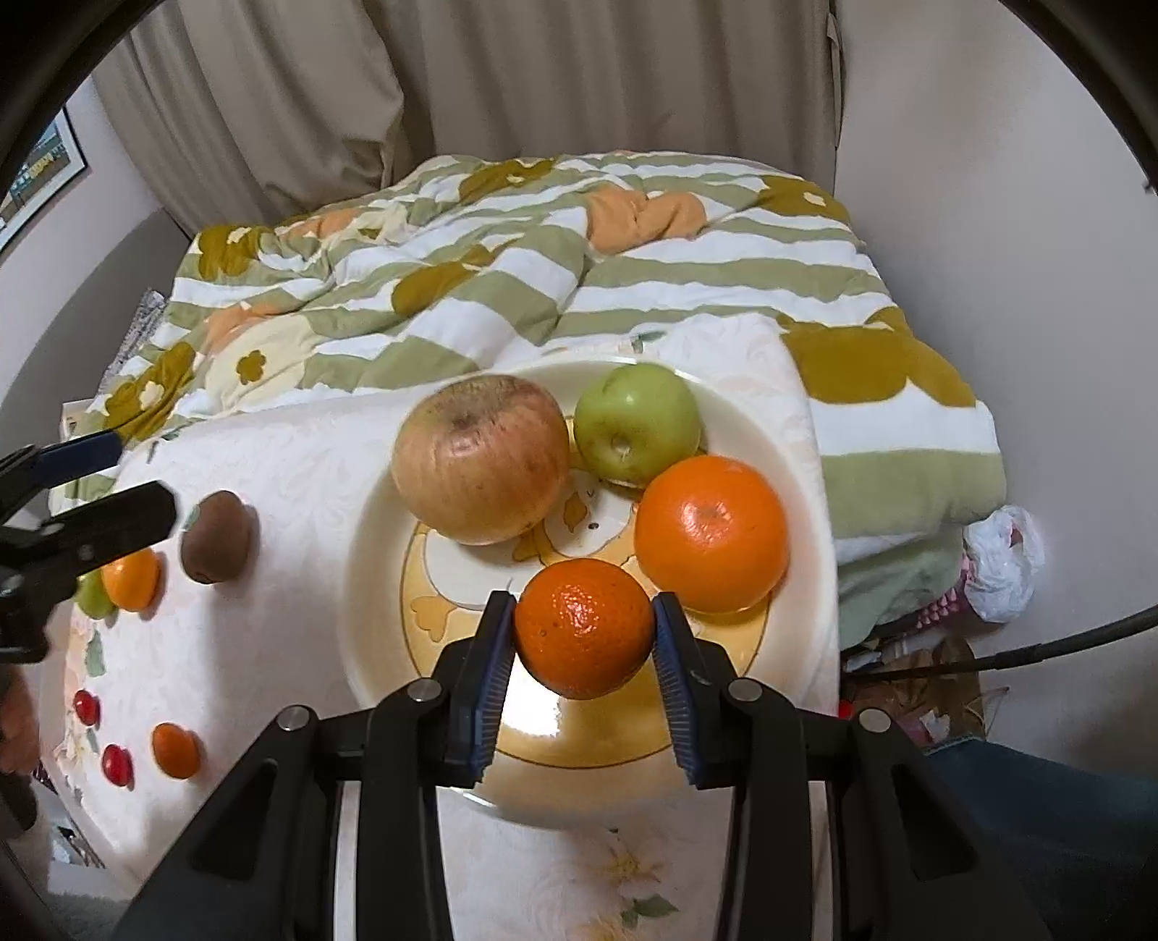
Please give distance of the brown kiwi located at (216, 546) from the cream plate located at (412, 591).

~13.6cm

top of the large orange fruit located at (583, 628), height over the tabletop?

Its top is 8.0cm up.

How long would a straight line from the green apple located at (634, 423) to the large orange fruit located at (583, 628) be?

Best guess: 9.2cm.

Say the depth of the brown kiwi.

Around 19.3cm.

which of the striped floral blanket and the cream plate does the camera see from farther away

I'd go with the striped floral blanket.

